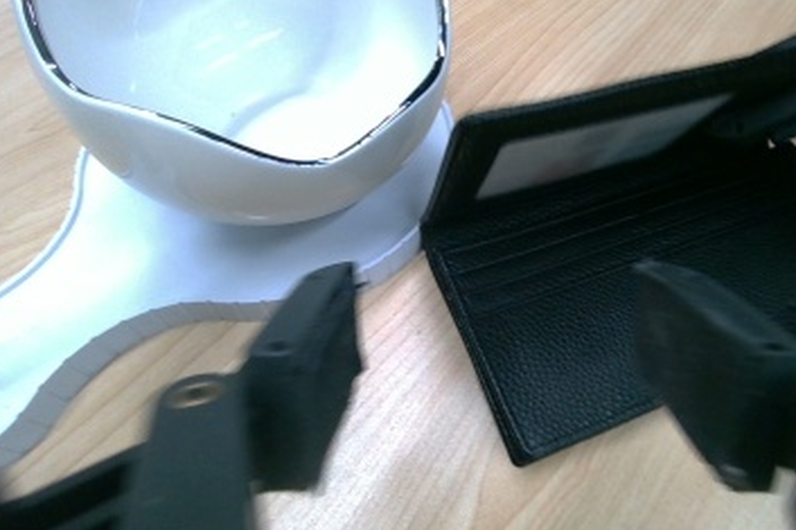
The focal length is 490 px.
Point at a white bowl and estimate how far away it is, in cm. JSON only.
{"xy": [251, 104], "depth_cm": 22.9}
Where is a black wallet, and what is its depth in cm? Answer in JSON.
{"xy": [594, 183], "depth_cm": 21.3}
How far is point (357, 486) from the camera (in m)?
0.165
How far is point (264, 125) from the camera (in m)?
0.226
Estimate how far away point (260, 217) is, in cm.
16.4
